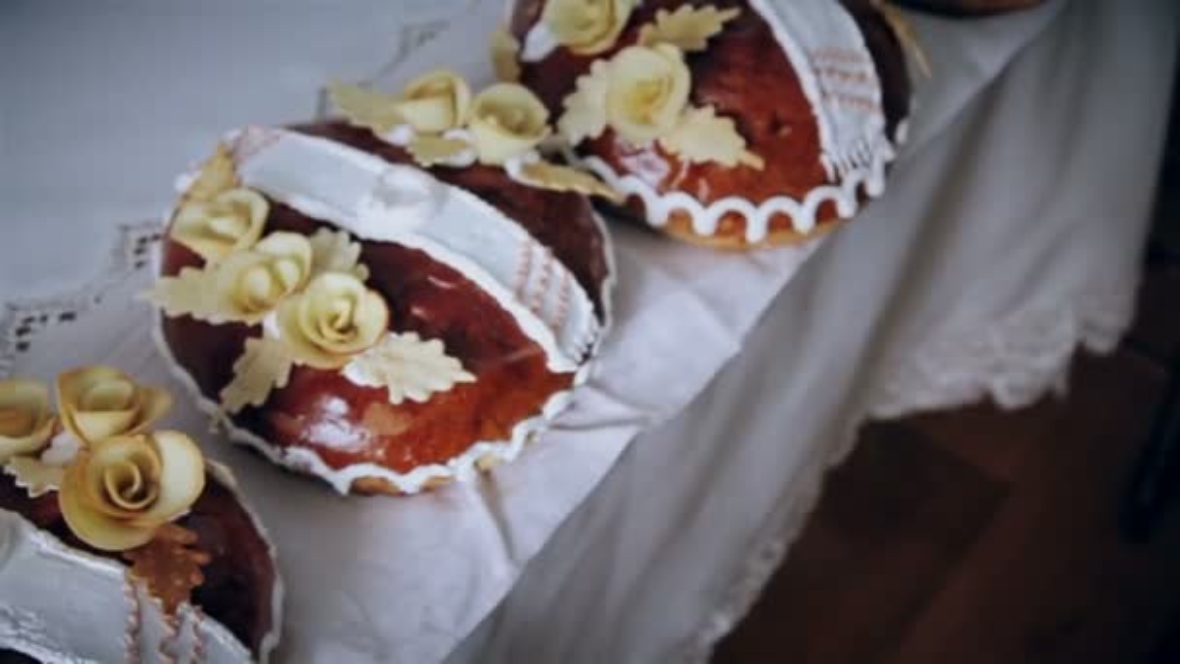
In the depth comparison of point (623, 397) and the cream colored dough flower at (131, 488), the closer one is the cream colored dough flower at (131, 488).
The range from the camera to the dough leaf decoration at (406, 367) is 115.3 cm.
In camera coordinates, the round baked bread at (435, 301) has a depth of 117.6 cm.
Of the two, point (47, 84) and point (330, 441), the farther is point (47, 84).
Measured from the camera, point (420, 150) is 123.1 cm away.
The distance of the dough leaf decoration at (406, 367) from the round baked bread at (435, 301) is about 4.7 cm.
